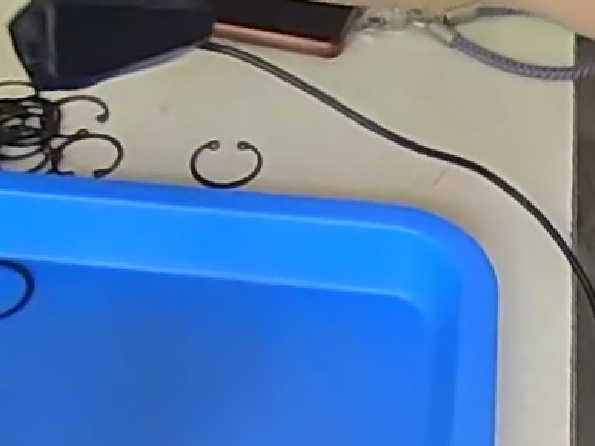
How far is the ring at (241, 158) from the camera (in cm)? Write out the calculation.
Edge pixels: (187, 164), (263, 164)
Physical span ~ 3.9 cm
Span in pixels = 263 - 187 = 76 px
Focal length ~ 870 px
Distance from the camera = focal length * physical span / span in pixels = 870 * 3.9 / 76 = 44.6 cm
